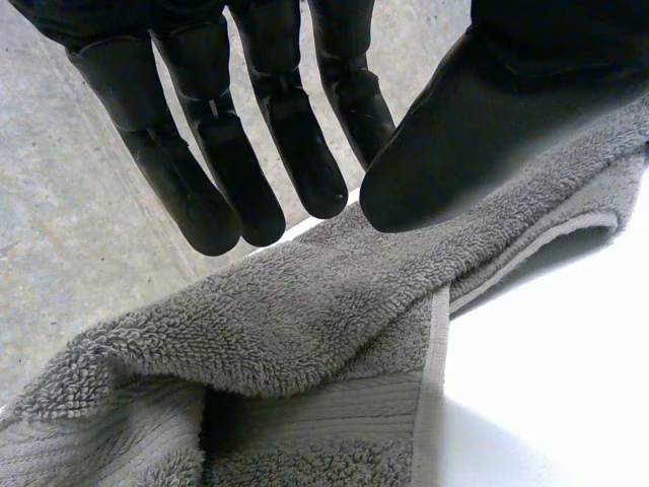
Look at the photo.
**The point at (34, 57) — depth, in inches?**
That's 17.1 in.

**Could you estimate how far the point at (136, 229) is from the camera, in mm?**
Around 489 mm.

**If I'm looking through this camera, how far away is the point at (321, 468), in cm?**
Looks like 13.1 cm.

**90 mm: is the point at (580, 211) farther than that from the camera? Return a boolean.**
True

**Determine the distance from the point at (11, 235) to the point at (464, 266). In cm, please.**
Somewhere around 46.5 cm.

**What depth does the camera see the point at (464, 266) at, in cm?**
The camera is 19.4 cm from the point at (464, 266).

